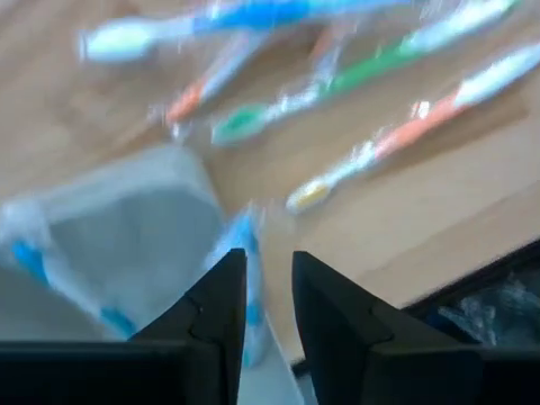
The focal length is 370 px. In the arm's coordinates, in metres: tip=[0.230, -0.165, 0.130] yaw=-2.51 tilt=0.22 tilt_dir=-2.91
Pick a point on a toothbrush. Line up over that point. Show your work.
Toothbrush: at (489, 82)
Spot straight below the gripper: (207, 148)
Error right in the image ~ 0.177 m
Error up in the image ~ 0.038 m
Image right, in the arm's axes = (cos(yaw), sin(yaw)) = (cos(-2.51), sin(-2.51)) = (-0.807, -0.590)
Image up, in the arm's axes = (-sin(yaw), cos(yaw)) = (0.590, -0.807)
Move = error right * image right + error up * image up = 0.177 * (-0.807, -0.590) + 0.038 * (0.590, -0.807) = (-0.120, -0.135) m
Target = tip + move = (0.230, -0.165) + (-0.120, -0.135) = (0.110, -0.300) m
Length of the move = sqrt((-0.120)**2 + (-0.135)**2) = 0.181 m
Lined up to begin with (within 0.02 m)? 0.181 >= 0.02, so no
